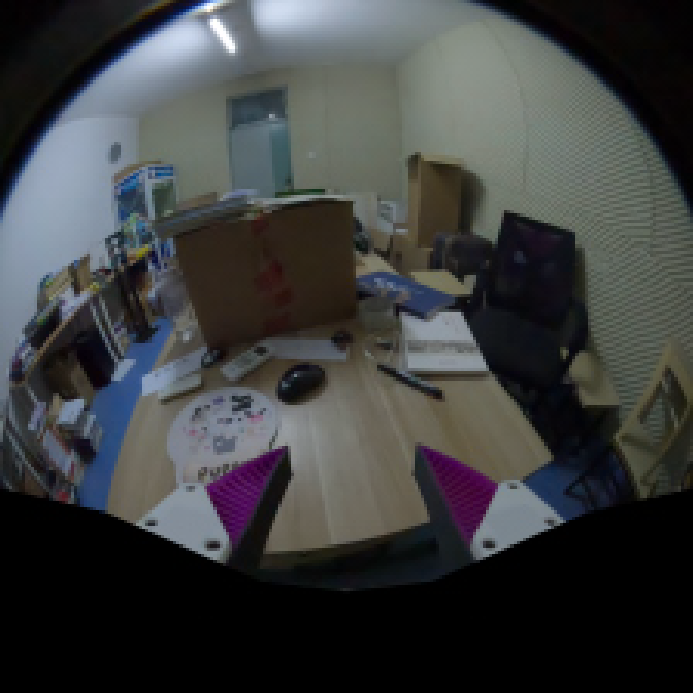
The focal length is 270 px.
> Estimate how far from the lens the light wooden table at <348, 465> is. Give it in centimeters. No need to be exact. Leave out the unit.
38
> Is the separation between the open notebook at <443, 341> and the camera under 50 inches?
Yes
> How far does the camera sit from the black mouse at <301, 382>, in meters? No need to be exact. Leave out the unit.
0.50
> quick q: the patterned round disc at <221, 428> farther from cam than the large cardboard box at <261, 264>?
No
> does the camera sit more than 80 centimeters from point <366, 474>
No
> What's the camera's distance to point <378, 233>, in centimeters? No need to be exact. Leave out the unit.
323
